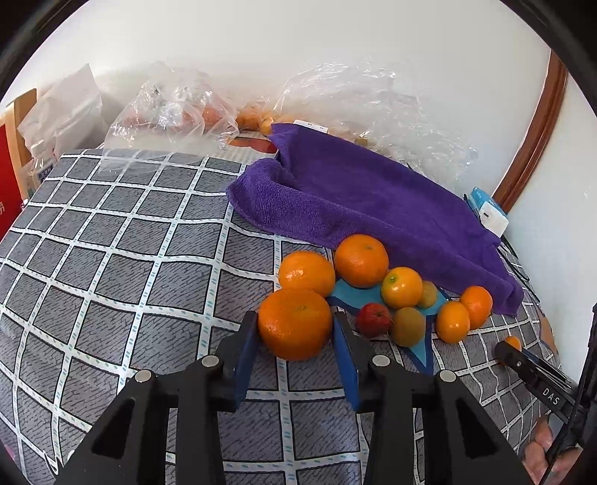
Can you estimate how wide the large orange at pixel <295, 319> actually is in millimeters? Roughly 35 millimetres.
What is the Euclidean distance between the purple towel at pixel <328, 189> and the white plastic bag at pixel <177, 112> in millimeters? Roughly 219 millimetres.
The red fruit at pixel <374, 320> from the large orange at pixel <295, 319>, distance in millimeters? Roughly 59 millimetres.
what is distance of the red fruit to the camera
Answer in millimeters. Roughly 133 millimetres.
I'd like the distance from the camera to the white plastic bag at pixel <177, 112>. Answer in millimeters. Roughly 221 millimetres.
